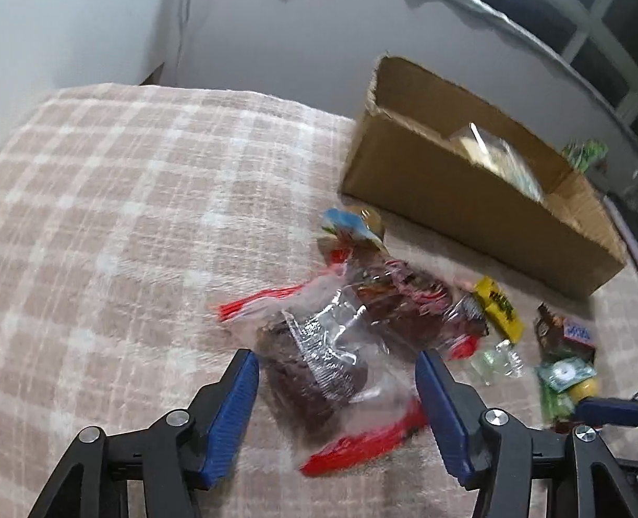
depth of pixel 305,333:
121 millimetres.
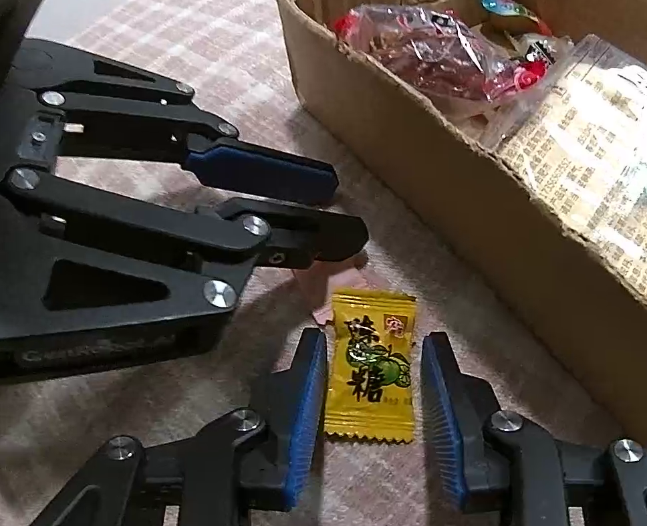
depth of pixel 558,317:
102 millimetres.
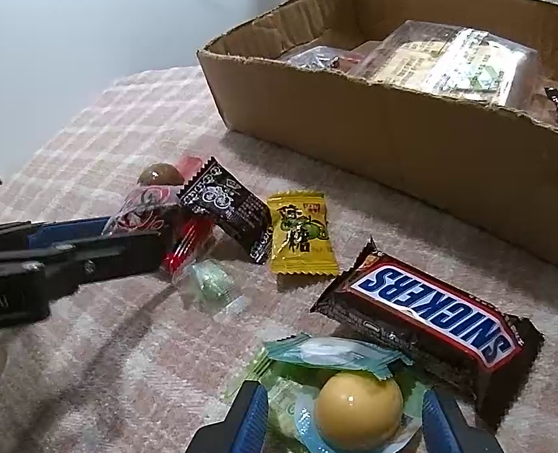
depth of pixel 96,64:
479 millimetres.
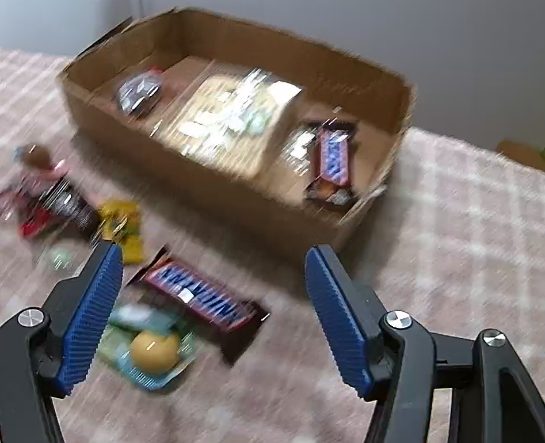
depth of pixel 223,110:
248 millimetres.
